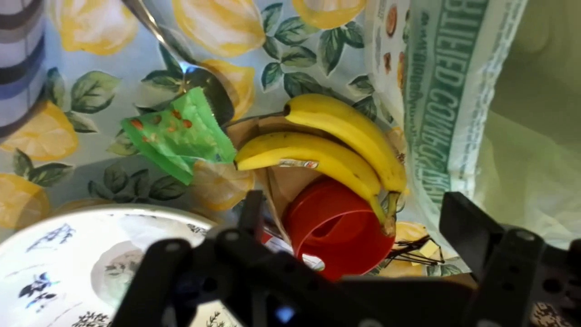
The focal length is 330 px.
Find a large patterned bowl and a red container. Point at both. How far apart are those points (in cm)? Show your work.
Large patterned bowl: pixel (68, 268), depth: about 41.0 cm
Red container: pixel (340, 226), depth: about 44.6 cm
Difference in the image plane: about 34.2 cm
Depth difference = 44.6 - 41.0 = 3.6 cm
Total distance = sqrt(difference in the image plane^2 + depth difference^2) = sqrt(34.2^2 + 3.6^2) = 34.4 cm
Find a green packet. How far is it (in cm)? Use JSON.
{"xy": [181, 136], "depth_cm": 32.8}
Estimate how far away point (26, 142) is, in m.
0.338
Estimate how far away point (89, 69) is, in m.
0.312
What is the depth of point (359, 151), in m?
0.367
